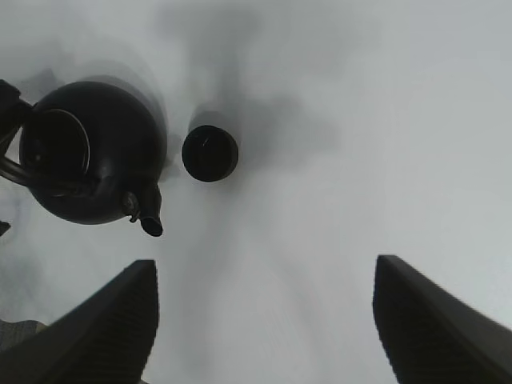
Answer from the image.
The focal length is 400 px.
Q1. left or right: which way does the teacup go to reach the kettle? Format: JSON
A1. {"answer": "left"}

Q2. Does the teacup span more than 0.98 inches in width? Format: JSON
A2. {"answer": true}

